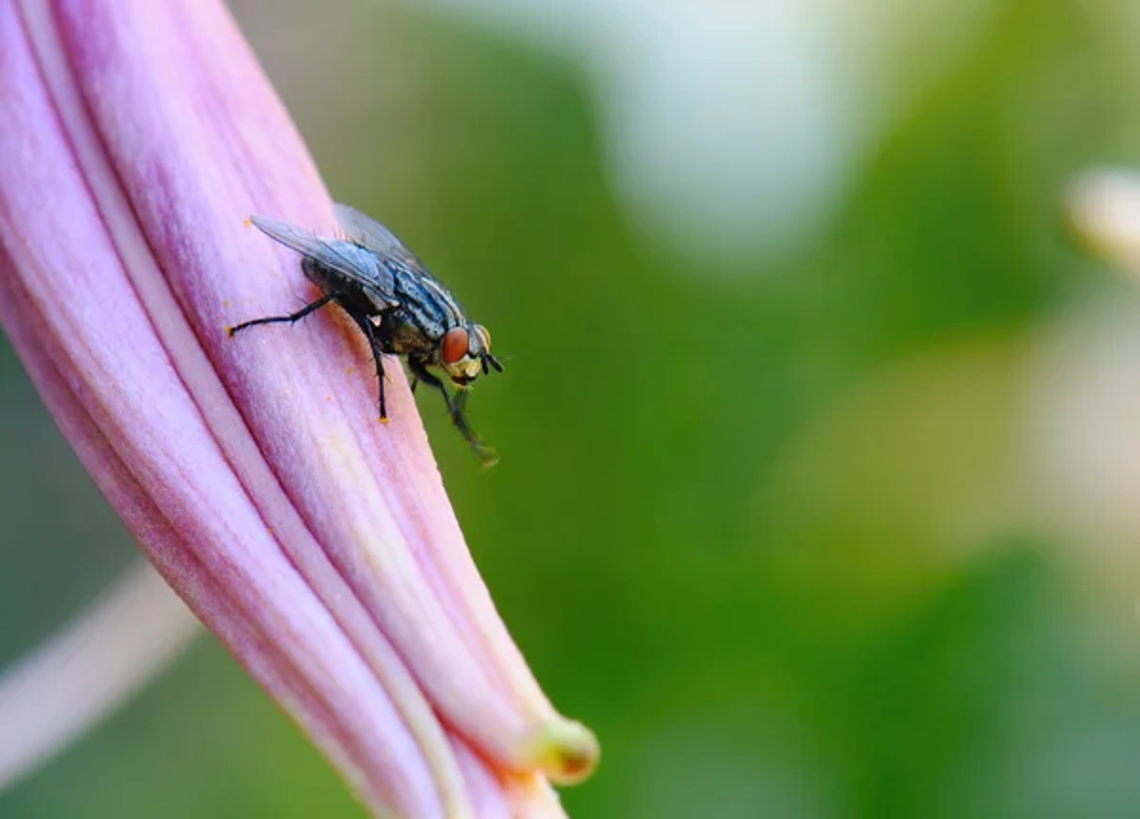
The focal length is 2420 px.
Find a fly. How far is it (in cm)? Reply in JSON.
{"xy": [390, 308], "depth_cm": 9.9}
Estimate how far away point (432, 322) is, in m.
0.10
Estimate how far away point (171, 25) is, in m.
0.09
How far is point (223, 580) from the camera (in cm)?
8.4
